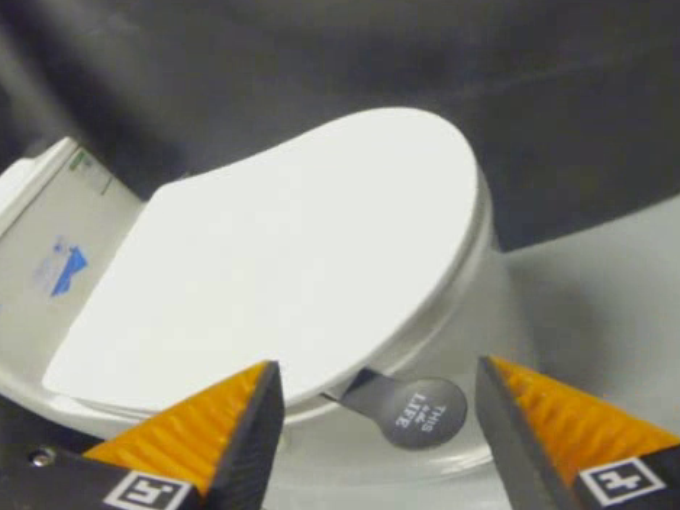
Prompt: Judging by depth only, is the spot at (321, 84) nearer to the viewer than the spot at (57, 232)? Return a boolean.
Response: False

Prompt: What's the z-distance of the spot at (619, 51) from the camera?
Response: 44.8 cm.

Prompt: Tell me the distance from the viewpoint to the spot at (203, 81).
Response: 62.5 cm.

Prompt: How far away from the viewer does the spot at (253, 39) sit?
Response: 55.3 cm.

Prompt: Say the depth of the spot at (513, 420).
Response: 10.8 cm.

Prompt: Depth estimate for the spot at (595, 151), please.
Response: 57.5 cm.

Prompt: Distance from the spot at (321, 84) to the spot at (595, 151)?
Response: 40.3 cm.

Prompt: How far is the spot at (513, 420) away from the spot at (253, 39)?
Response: 60.4 cm.

